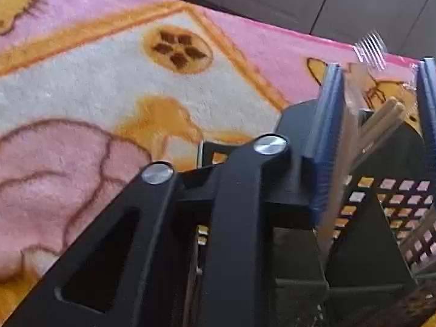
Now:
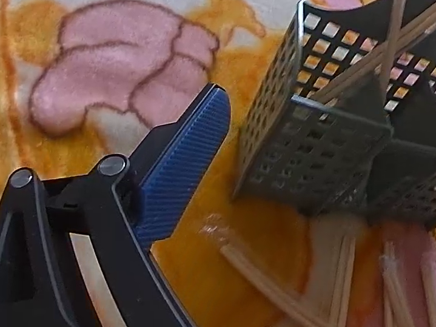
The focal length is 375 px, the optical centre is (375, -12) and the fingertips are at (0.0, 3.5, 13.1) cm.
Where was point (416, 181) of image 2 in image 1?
[379, 308]
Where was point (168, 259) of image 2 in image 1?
out of view
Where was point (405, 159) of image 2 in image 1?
[357, 298]
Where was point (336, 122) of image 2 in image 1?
[262, 288]
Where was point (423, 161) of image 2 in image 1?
[378, 296]
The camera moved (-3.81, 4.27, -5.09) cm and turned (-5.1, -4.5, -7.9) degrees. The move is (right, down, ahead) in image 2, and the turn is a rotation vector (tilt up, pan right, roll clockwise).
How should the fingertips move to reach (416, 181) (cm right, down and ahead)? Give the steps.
In image 1: (379, 308)
Lens distortion: too large to triangulate
Depth ≈ 22.6 cm
Right of the camera ≈ 2.8 cm
Down from the camera ≈ 13.0 cm
Offset = (right, down, depth) − fingertips = (2.8, 13.0, 22.6) − (0.0, 3.5, 13.1) = (2.8, 9.5, 9.5) cm
Between the fingers? no
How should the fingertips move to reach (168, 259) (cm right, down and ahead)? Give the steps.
In image 1: out of view, so can't triangulate
Depth ≈ 14.4 cm
Right of the camera ≈ -11.6 cm
Down from the camera ≈ 15.3 cm
Offset = (right, down, depth) − fingertips = (-11.6, 15.3, 14.4) − (0.0, 3.5, 13.1) = (-11.6, 11.8, 1.3) cm
Between the fingers? no
